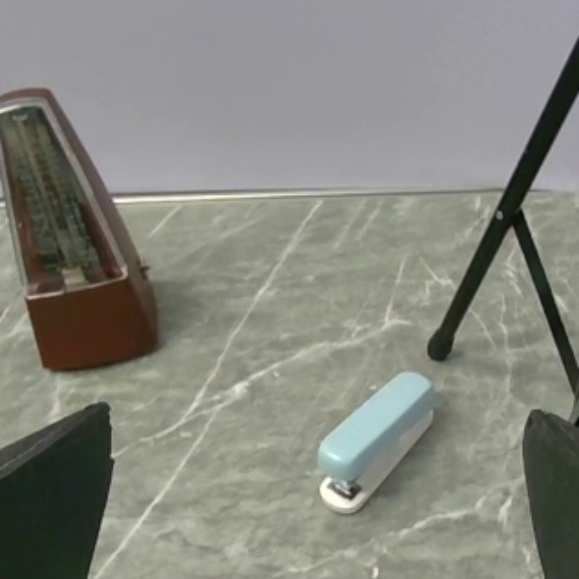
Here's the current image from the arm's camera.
the light blue stapler at (360, 452) to the brown wooden metronome at (81, 269) dist (m): 0.267
max dimension of the brown wooden metronome at (81, 269) (m): 0.210
the brown wooden metronome at (81, 269) range from camera (m): 0.548
longest extent of the light blue stapler at (360, 452) (m): 0.106
the brown wooden metronome at (81, 269) grasp width (m): 0.079
camera range to the light blue stapler at (360, 452) (m): 0.437
